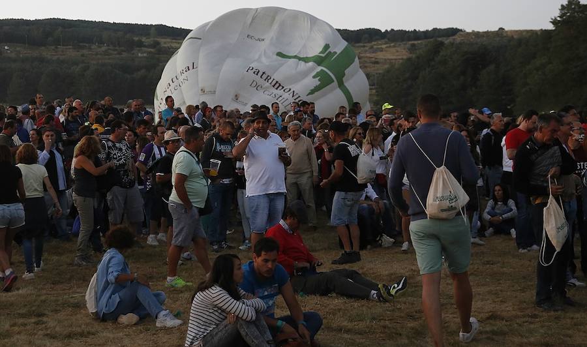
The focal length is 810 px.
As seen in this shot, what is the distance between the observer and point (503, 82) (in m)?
63.3

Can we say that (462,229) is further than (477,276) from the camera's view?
No

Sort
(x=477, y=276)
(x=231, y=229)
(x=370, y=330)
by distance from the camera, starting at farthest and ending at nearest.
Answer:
(x=231, y=229)
(x=477, y=276)
(x=370, y=330)

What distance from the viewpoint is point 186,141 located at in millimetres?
8320

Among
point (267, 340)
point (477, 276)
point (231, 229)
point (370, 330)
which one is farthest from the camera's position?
point (231, 229)

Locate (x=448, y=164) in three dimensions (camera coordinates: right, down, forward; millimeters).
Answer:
(1096, -67, 5719)

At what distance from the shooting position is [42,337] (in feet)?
21.7

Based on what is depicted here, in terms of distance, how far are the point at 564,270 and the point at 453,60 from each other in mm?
62357

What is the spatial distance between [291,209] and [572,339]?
276 cm

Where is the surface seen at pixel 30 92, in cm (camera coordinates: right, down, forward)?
(-1744, -535, 5369)

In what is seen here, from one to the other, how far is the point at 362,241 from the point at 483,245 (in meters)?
1.71

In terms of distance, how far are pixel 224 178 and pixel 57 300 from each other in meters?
3.36

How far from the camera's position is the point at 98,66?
2322 inches

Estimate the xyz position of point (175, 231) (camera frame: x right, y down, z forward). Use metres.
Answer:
(-1.20, 0.59, 8.26)

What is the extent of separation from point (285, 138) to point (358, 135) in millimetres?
1835

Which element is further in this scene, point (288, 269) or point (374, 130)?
point (374, 130)

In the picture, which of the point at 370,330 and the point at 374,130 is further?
the point at 374,130

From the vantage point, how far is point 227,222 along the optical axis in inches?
478

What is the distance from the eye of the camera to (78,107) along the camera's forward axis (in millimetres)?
15234

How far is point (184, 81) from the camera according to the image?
2023 cm

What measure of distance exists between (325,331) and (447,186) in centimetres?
175

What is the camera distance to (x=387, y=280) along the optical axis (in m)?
8.71

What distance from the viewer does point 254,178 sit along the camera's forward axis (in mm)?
9305
